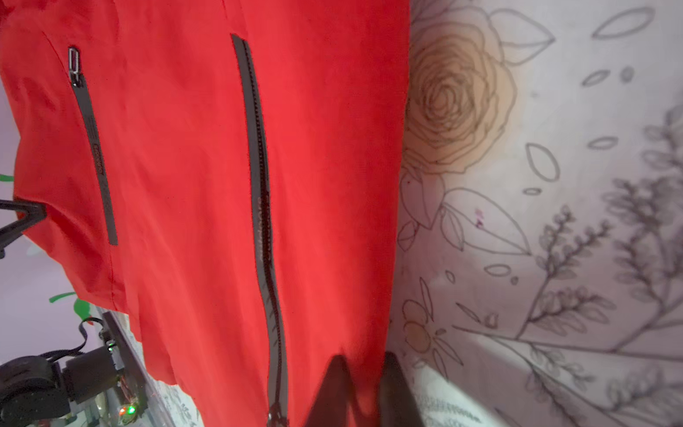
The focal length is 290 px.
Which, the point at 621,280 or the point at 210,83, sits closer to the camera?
the point at 621,280

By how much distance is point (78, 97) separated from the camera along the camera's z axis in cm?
28.6

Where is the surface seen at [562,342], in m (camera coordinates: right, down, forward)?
(0.055, 0.030, 0.070)

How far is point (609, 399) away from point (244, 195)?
0.133 m

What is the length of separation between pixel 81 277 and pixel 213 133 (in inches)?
13.50

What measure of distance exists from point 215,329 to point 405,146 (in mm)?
155

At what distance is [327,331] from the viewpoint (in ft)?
0.345

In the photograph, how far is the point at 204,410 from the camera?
23.9 centimetres

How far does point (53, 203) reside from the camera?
1.109ft

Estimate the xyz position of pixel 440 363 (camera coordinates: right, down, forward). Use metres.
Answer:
(0.033, 0.047, 0.096)

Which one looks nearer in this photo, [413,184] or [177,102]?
[413,184]

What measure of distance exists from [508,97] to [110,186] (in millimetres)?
343

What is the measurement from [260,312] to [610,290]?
0.137m

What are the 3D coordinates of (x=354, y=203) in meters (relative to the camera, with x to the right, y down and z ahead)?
(0.004, -0.003, 0.085)

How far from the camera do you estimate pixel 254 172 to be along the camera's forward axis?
120mm

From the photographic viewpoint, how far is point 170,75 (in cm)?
15.1

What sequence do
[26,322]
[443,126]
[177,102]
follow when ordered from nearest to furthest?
[443,126]
[177,102]
[26,322]

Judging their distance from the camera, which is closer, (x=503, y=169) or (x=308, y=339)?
(x=503, y=169)

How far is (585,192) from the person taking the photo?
0.060 meters

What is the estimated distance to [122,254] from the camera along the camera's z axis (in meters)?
0.321

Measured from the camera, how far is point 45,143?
32.7 centimetres

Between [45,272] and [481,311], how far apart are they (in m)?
0.865

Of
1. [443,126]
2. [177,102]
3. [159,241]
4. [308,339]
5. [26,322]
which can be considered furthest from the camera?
[26,322]
